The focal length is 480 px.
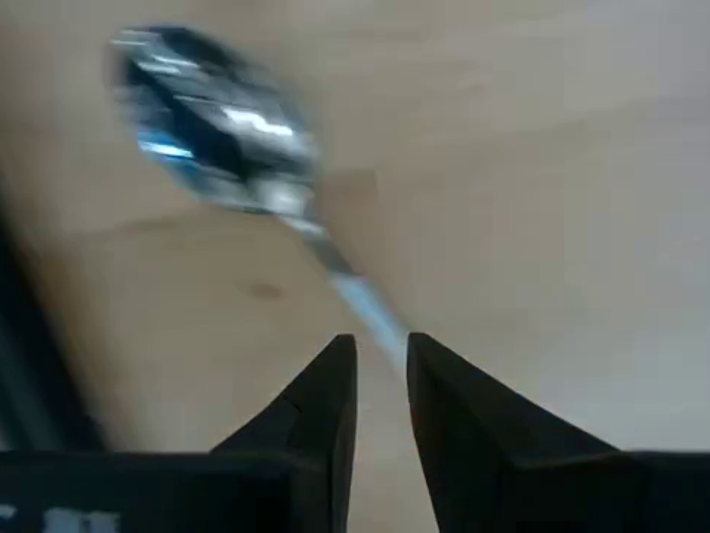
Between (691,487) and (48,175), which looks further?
(48,175)

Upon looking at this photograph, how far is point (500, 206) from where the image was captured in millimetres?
138

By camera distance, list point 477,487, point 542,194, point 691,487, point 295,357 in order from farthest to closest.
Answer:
point 295,357, point 542,194, point 477,487, point 691,487

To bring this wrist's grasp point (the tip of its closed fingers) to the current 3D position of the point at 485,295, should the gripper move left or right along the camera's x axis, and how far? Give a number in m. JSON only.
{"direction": "right", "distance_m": 0.035}

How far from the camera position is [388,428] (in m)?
0.165

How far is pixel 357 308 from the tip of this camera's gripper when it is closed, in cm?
4.2

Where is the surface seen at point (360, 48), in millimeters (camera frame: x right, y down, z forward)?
(1, -58, 127)

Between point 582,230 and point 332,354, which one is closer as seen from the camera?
point 332,354

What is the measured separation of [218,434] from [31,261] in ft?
0.286

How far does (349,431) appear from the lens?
0.079m

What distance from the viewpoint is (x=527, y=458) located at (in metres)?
0.056

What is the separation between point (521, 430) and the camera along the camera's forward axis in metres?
0.064

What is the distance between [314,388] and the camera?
0.248ft

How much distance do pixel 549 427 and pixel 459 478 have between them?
0.053 feet

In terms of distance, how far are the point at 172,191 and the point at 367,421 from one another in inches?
3.91

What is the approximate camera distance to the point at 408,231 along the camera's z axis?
0.142 meters

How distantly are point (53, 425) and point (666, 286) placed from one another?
205 millimetres

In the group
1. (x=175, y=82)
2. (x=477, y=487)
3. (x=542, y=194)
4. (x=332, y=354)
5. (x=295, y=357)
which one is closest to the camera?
(x=477, y=487)

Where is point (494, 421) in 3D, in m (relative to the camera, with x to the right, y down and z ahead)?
(0.019, 0.021, 0.066)

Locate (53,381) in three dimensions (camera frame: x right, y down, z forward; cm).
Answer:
(-10.7, 4.1, 16.3)

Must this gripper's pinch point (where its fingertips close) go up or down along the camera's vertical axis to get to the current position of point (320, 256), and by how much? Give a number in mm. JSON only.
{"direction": "up", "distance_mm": 23}

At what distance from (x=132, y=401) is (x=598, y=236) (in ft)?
0.536

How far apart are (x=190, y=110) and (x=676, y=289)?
145mm

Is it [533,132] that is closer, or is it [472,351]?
[533,132]

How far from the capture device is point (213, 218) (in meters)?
0.144

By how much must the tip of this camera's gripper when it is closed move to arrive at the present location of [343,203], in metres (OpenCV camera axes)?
(-0.008, -0.038, 0.031)

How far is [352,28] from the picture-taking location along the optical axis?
0.411 feet
